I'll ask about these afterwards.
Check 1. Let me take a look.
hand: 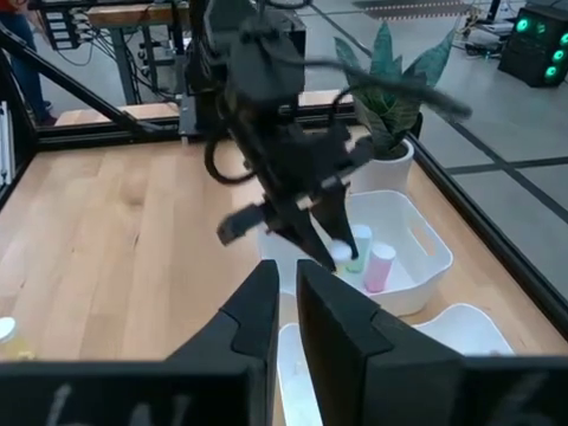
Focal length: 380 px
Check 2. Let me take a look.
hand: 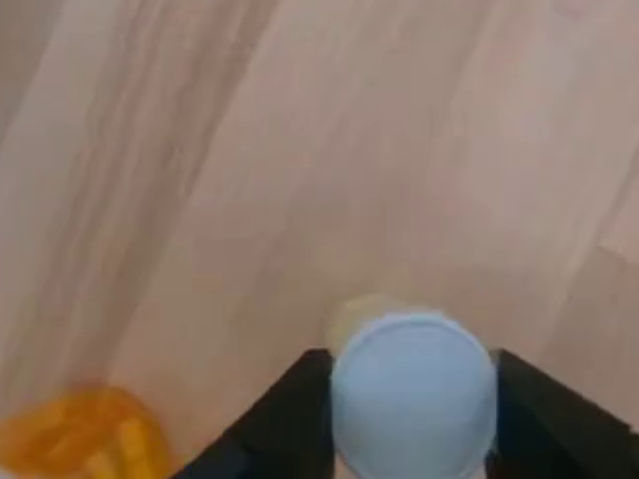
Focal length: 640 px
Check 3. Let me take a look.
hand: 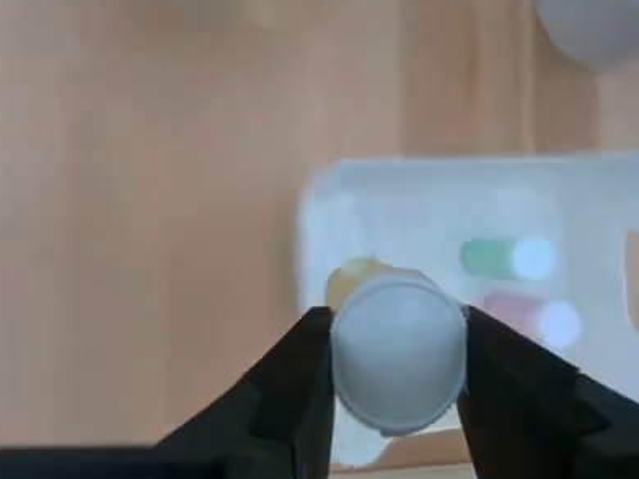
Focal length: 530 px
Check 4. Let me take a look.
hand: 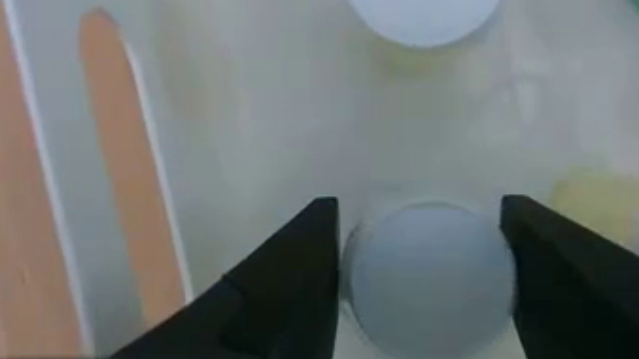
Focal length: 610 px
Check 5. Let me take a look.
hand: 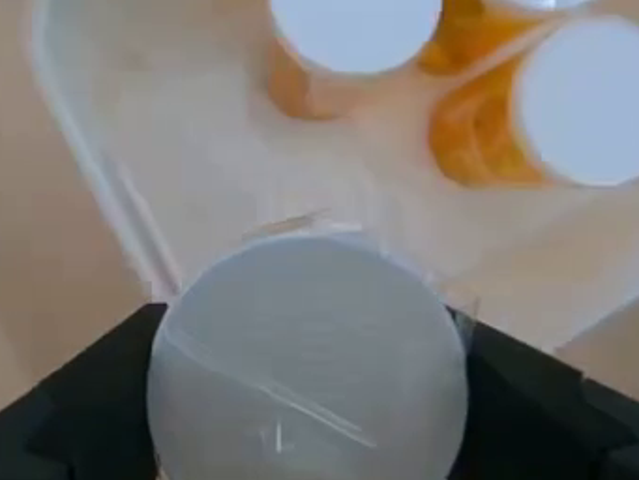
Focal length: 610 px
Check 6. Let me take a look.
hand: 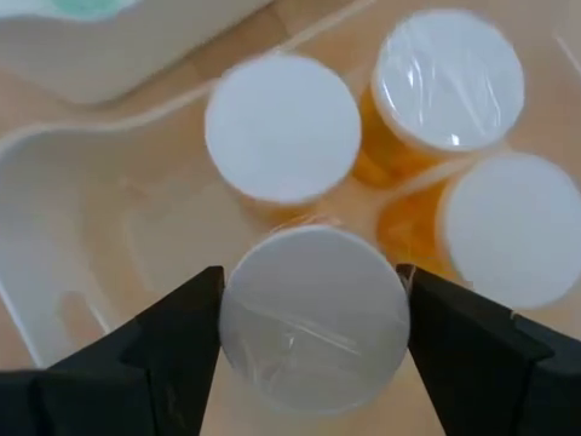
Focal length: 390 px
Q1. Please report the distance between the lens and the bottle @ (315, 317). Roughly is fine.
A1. Around 3 inches.

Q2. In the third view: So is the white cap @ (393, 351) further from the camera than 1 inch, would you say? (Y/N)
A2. Y

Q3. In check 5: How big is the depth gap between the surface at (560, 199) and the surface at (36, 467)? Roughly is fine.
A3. Close to 7 inches.

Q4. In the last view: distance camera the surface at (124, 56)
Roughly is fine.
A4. The depth is 6 inches.

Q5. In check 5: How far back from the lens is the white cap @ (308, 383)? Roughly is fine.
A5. I'd say 3 inches.

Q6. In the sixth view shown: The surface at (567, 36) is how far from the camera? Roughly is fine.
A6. Approximately 8 inches.

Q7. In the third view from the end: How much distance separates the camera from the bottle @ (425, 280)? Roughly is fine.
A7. Roughly 4 inches from the viewpoint.

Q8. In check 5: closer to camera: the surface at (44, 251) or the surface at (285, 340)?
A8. The surface at (285, 340), I think.

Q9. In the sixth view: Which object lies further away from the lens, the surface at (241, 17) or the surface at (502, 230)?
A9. The surface at (241, 17) is further away.

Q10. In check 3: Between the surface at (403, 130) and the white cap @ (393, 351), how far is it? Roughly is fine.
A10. Best guess: 10 inches.

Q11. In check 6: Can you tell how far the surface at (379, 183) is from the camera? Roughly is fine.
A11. Roughly 7 inches.

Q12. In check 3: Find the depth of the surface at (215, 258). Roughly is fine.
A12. 12 inches, roughly.

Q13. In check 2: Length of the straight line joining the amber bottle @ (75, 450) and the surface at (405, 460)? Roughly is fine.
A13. approx 3 inches

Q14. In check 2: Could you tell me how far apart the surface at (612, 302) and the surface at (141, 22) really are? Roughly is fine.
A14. Roughly 5 inches in a straight line.

